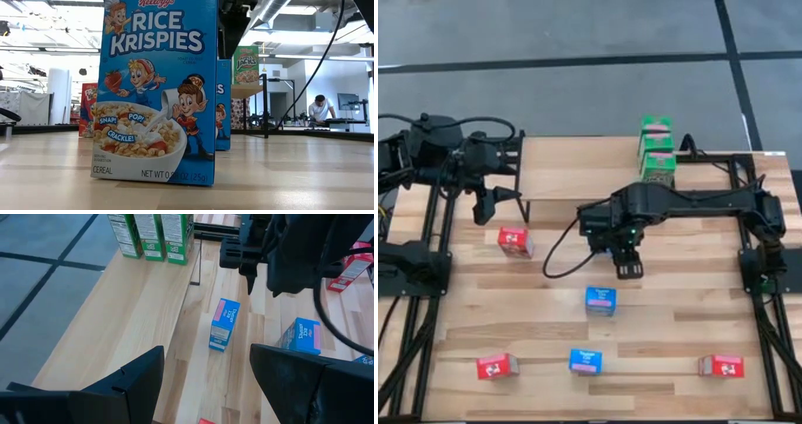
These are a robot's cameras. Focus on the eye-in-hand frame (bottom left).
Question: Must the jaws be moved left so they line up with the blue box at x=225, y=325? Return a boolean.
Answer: False

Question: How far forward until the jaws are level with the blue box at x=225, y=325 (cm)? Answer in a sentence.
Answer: Depth-wise, along the approach, the blue box at x=225, y=325 lies in front of the fingers by 25.6 centimeters.

